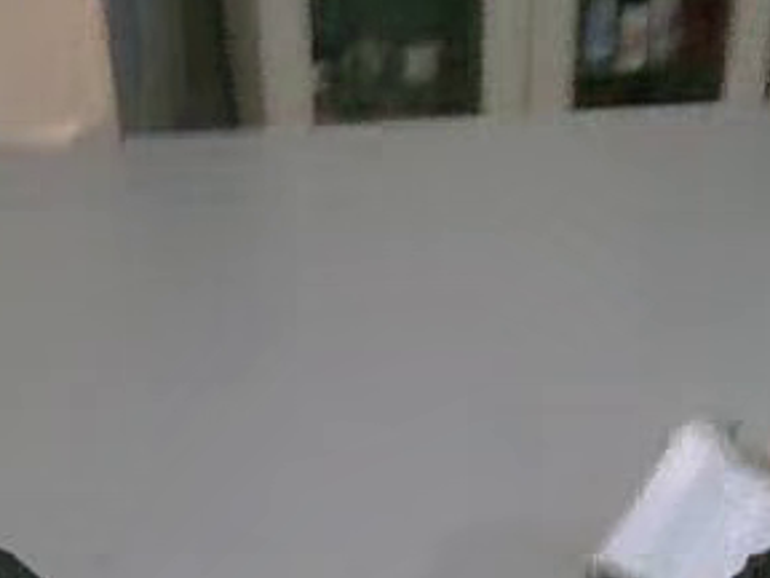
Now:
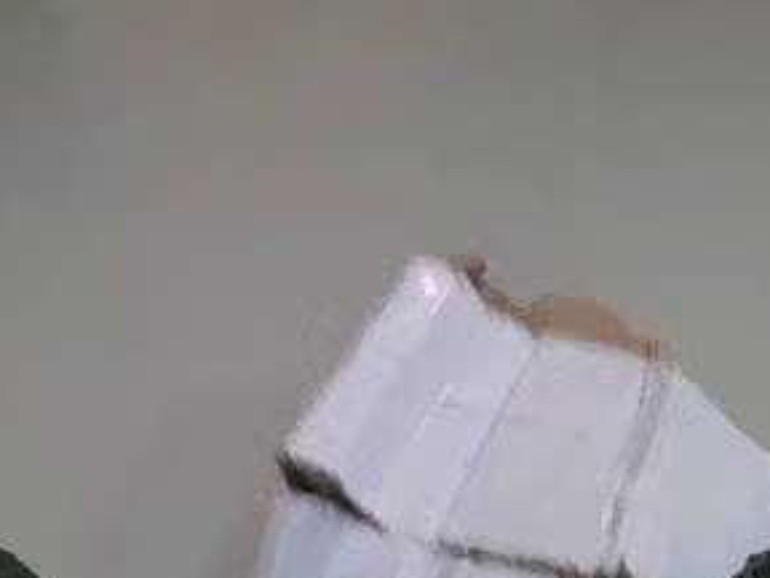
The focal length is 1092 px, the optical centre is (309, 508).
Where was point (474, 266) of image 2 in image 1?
[732, 425]
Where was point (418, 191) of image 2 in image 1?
[648, 350]
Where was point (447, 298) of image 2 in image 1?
[712, 449]
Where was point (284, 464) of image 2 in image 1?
[590, 570]
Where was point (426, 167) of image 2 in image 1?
[653, 329]
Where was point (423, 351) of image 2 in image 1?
[695, 488]
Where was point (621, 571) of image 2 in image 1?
out of view
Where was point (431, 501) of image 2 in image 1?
out of view
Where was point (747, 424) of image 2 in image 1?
out of view
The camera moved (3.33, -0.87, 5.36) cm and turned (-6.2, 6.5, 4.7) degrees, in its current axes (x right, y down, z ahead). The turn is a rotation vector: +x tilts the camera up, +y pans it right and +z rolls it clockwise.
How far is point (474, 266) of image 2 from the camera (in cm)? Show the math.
Match in image 1: (732, 425)
Lens distortion: small
Without the rotation = (732, 425) rotated by (6.2, -6.5, -4.7) degrees = (588, 281)
Parallax in x = 588 − 474 = 114 px
Pixels from centre = 588 − 309 = 279 px
Depth = (focal length × move right − pixels from centre × move ahead) ÷ parallax = (1092 × 3.33 − 279 × 5.36) ÷ 114 = (3636.36 − 1495.44) ÷ 114 = 2140.92 ÷ 114 = 18.8 cm
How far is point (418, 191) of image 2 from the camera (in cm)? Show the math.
Match in image 1: (648, 350)
Lens distortion: small
Without the rotation = (648, 350) rotated by (6.2, -6.5, -4.7) degrees = (504, 211)
Parallax in x = 504 − 418 = 86 px
Pixels from centre = 504 − 309 = 195 px
Depth = (focal length × move right − pixels from centre × move ahead) ÷ parallax = (1092 × 3.33 − 195 × 5.36) ÷ 86 = (3636.36 − 1045.2) ÷ 86 = 2591.16 ÷ 86 = 30.1 cm
